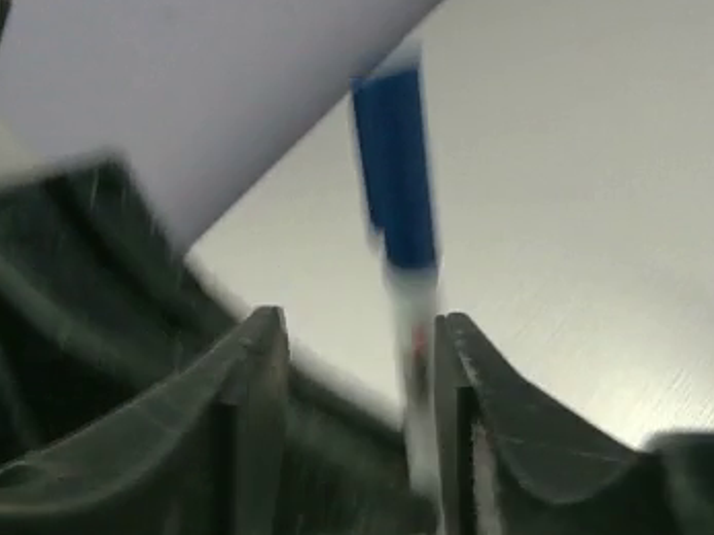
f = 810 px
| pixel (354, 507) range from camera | 0.169 meters |
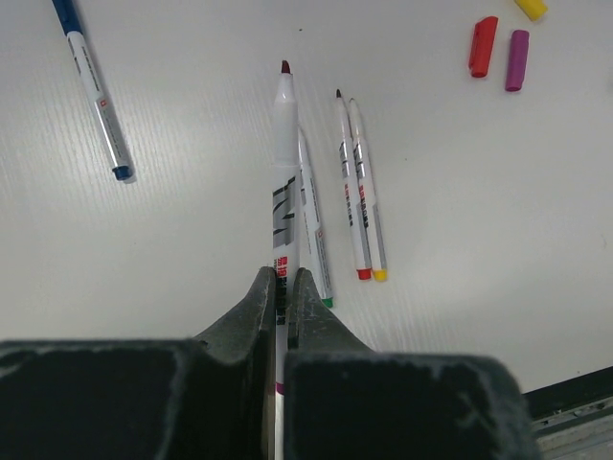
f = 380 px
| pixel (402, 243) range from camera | 0.273 meters |
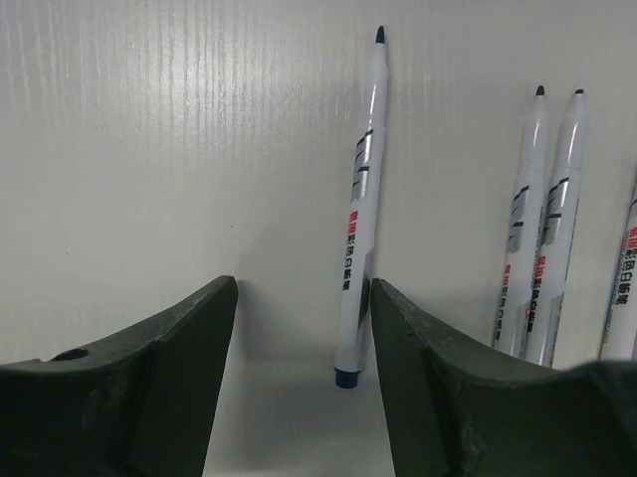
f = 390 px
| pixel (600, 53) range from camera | 0.140 meters |
